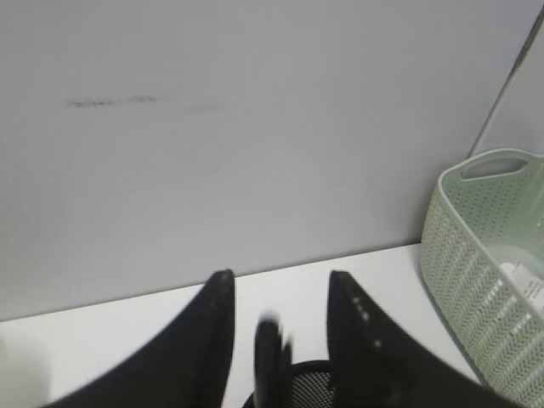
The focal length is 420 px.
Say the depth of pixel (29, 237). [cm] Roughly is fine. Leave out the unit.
25
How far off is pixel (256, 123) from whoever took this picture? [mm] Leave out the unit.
240
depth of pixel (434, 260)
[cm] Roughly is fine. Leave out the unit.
32
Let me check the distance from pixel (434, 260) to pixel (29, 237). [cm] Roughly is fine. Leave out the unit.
28
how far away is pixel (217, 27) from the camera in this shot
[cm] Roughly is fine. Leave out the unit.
19
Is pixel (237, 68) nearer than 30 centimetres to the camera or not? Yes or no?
yes
